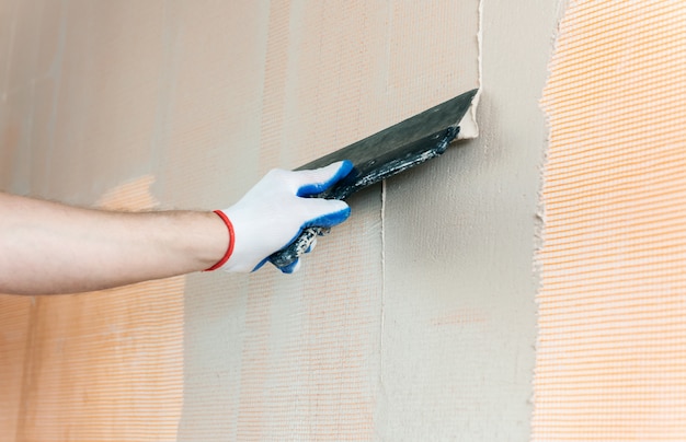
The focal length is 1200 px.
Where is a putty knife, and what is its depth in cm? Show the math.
Location: (385, 159)
Opposite edges: (269, 259), (475, 89)
Apparent span = sqrt((475 - 269)**2 + (259 - 89)**2) = 267 px
True span ~ 28.2 cm
Depth = focal length * true span / apparent span = 1200 * 28.2 / 267 = 126.7 cm
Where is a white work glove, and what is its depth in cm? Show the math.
Location: (282, 213)
Opposite edges: (219, 267), (351, 163)
Apparent span = sqrt((351 - 219)**2 + (267 - 163)**2) = 168 px
True span ~ 18.2 cm
Depth = focal length * true span / apparent span = 1200 * 18.2 / 168 = 130.0 cm
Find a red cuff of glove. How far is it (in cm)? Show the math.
Location: (230, 242)
Opposite edges: (220, 266), (228, 217)
Apparent span = sqrt((228 - 220)**2 + (266 - 217)**2) = 50 px
True span ~ 5.4 cm
Depth = focal length * true span / apparent span = 1200 * 5.4 / 50 = 129.6 cm
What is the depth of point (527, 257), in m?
1.187
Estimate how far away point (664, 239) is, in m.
1.093
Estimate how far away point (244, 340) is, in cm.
147.9
